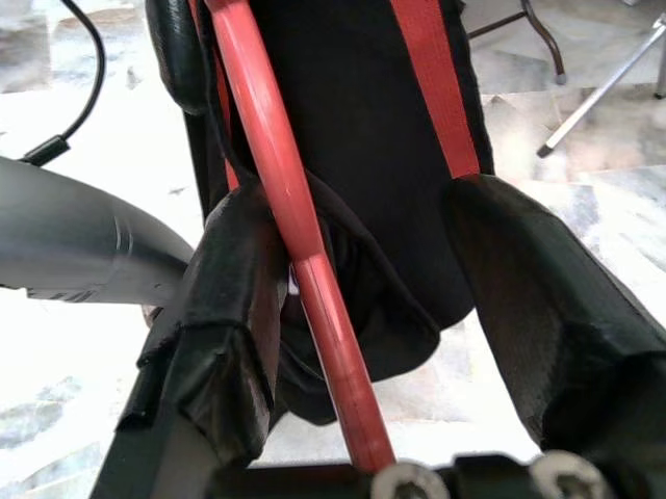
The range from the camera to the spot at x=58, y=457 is 759mm.
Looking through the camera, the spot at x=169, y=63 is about 97mm away.
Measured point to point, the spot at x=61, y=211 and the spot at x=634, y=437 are 302mm apart.
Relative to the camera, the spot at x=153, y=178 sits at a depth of 958mm.
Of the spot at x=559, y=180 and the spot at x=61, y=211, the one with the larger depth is the spot at x=559, y=180.
